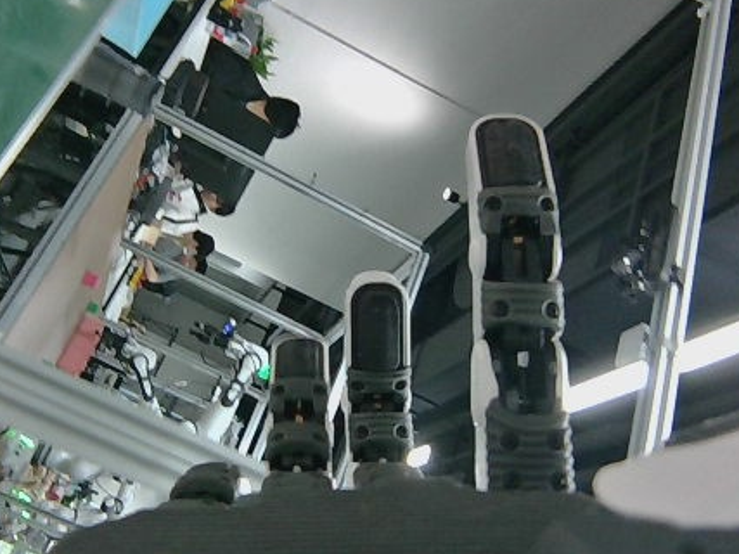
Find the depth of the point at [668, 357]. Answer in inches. The camera is 41.0 in from the point at [668, 357].
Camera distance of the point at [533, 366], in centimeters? The camera is 18.6 cm from the point at [533, 366].
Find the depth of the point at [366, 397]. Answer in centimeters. It's 23.7 cm away.
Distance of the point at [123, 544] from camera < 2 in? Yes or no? No
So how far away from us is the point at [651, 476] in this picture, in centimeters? About 13.5 cm.
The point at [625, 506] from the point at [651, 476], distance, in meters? Looks like 0.014 m.
